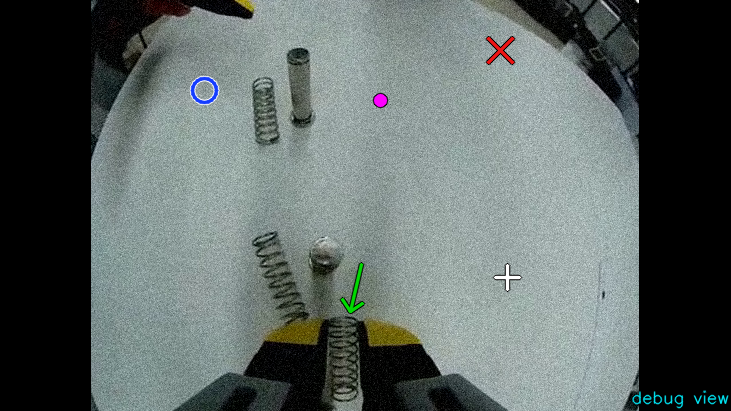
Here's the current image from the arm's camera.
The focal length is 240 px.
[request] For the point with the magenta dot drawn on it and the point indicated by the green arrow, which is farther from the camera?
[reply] Farther: the point with the magenta dot drawn on it
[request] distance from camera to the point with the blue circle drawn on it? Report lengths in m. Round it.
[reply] I'd say 0.15 m.
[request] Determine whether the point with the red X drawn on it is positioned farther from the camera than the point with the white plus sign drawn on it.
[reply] yes
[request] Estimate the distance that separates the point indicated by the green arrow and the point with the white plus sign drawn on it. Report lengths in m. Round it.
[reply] I get 0.12 m.
